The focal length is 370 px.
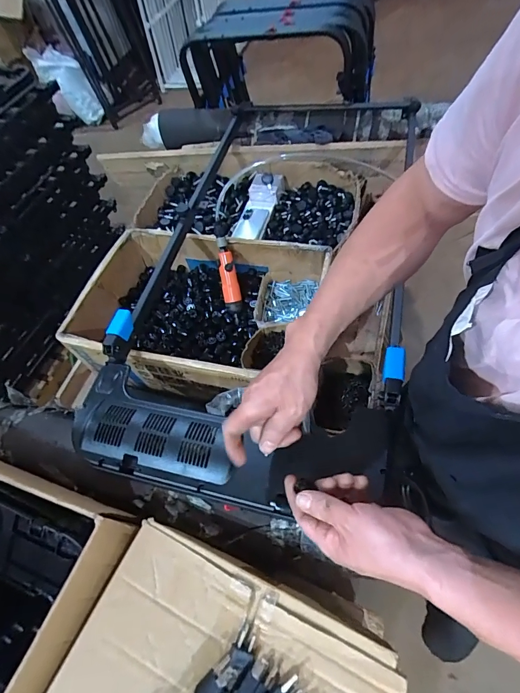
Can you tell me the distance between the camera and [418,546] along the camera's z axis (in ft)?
1.16

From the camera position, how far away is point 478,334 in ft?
1.05

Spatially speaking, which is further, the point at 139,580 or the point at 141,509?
the point at 141,509

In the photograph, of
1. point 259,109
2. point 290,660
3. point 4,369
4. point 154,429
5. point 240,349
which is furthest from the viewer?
point 4,369

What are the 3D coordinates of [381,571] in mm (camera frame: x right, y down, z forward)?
(115, 213, 352)

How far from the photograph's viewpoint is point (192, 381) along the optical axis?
746 mm

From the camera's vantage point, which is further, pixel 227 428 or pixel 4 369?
pixel 4 369

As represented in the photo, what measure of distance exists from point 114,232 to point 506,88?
1.97 m

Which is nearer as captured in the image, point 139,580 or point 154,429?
point 139,580

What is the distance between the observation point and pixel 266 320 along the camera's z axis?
2.904 feet

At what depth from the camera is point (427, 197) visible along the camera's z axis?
428 millimetres

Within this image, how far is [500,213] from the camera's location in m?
0.28

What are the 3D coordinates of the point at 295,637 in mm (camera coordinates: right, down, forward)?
(39, 324, 414)

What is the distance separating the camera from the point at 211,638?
0.43 meters

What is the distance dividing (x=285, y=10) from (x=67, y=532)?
139.7cm

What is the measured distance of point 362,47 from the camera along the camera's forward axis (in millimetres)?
1010

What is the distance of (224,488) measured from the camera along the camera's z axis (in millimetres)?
507

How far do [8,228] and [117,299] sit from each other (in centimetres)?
80.8

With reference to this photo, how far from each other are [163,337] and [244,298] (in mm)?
217

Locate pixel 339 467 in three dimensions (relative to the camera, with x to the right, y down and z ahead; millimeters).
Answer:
(108, 164, 503)

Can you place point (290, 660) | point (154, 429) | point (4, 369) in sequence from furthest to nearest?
1. point (4, 369)
2. point (154, 429)
3. point (290, 660)

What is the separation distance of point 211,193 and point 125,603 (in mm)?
1076

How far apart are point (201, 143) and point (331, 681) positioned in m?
1.38
